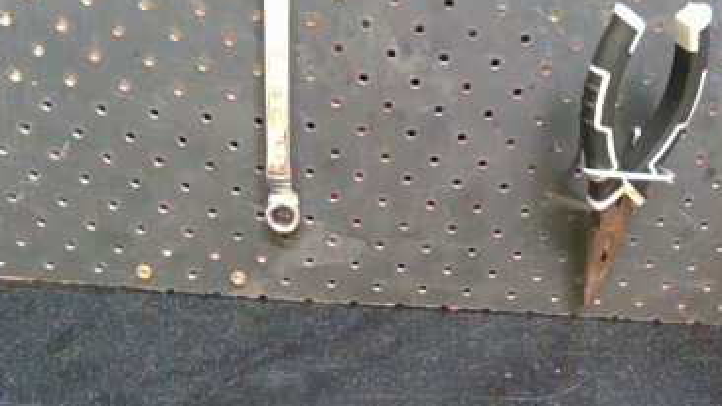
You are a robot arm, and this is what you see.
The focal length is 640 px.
pixel column 559, row 349 camera distance (inches) = 13.5
viewer distance to pixel column 600, row 58 (inches) = 11.0
dist pixel column 602, row 221 to pixel column 26, row 164 (inches) = 11.9
pixel column 377, row 284 depth value (inches) = 14.6
range pixel column 600, row 58 to pixel column 267, row 160 (inches) = 6.9
true distance pixel column 559, row 349 to pixel column 361, row 385 (inches) = 4.5
pixel column 26, row 164 camera depth (inches) = 14.1
